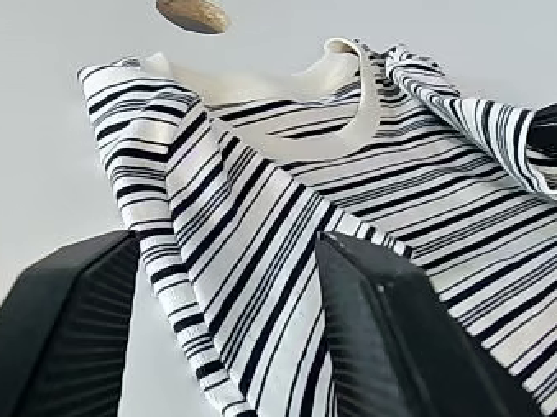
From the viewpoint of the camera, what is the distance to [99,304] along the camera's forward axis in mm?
76

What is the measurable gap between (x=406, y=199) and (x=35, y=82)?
0.19m

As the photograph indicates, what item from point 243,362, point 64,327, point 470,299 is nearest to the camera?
point 64,327

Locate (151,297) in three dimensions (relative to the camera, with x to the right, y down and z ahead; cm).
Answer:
(-4.5, 3.2, 17.3)

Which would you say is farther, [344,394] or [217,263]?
[217,263]

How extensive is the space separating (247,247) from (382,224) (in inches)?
2.98

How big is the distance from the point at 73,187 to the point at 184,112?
0.06 metres

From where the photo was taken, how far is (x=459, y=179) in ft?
0.95

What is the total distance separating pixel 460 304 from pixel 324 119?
4.89 inches

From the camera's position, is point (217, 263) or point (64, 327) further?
point (217, 263)

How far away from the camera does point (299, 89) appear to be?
0.978 ft

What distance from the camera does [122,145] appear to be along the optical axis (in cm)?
20.3

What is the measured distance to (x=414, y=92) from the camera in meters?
0.33

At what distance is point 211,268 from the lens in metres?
0.19

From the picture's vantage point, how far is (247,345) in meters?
0.17

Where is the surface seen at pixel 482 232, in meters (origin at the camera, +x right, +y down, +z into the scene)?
(0.105, 0.013, 0.264)

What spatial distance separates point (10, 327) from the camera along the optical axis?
0.203ft

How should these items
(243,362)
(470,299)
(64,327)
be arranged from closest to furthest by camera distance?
1. (64,327)
2. (243,362)
3. (470,299)

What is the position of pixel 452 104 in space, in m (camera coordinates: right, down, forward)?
(0.104, -0.062, 0.308)

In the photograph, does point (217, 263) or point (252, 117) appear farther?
point (252, 117)

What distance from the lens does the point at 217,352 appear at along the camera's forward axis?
0.17 meters

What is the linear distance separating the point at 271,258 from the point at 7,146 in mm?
117

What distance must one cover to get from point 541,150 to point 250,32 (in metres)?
0.19
